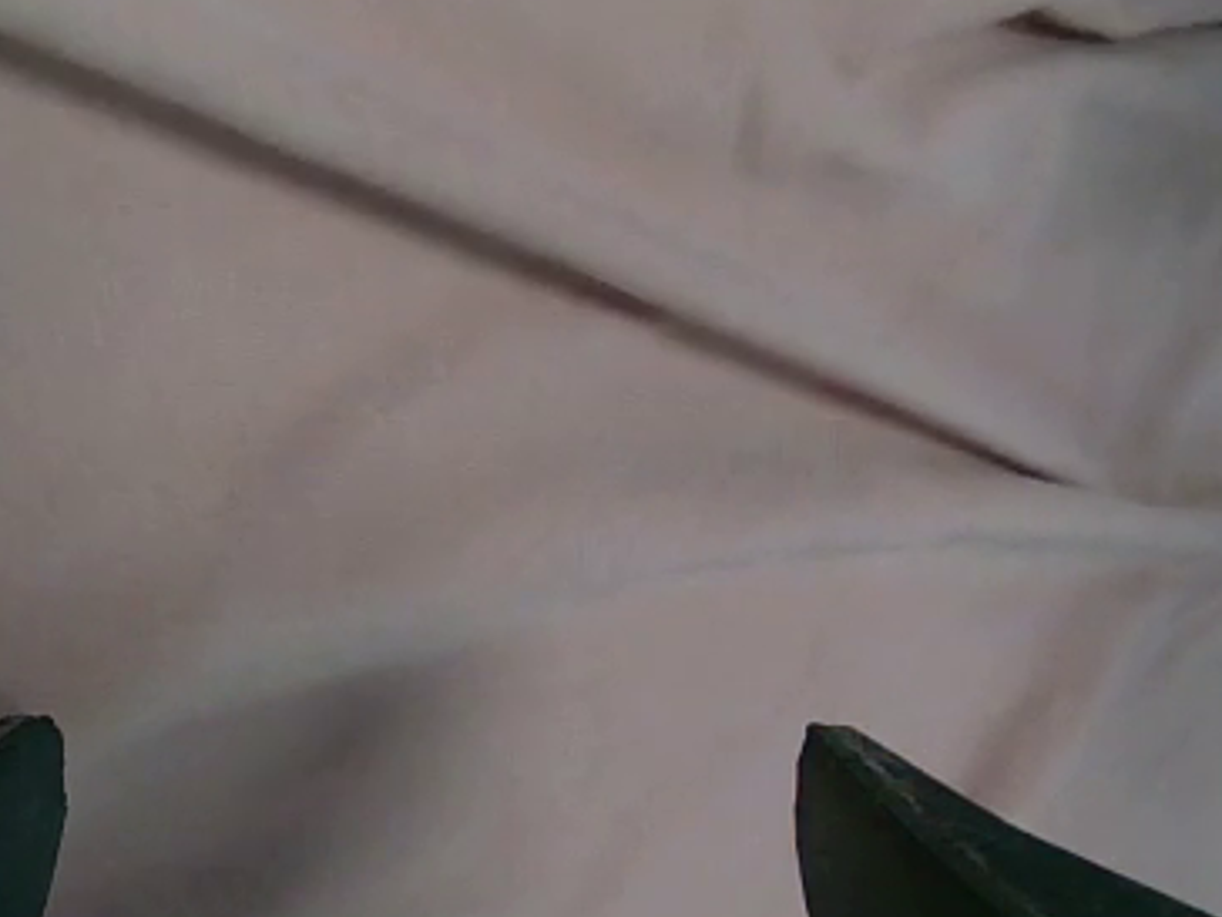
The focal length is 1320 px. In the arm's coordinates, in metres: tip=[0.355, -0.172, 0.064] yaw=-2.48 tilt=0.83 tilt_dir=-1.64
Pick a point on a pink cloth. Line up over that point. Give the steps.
Pink cloth: pixel (431, 307)
Where the gripper would land: (235, 643)
Offset right in the image ≈ 0.031 m
Offset up in the image ≈ 0.045 m
Image right, in the arm's axes = (cos(yaw), sin(yaw)) = (cos(-2.48), sin(-2.48)) = (-0.789, -0.614)
Image up, in the arm's axes = (-sin(yaw), cos(yaw)) = (0.614, -0.789)
Move = offset right × image right + offset up × image up = 0.031 × (-0.789, -0.614) + 0.045 × (0.614, -0.789) = (0.003, -0.055) m
Target = tip + move = (0.355, -0.172) + (0.003, -0.055) = (0.358, -0.227) m
Distance to move = √(0.003² + (-0.055)²) = 0.055 m
Lined up to begin with (within 0.02 m)? 0.055 ≥ 0.02, so no
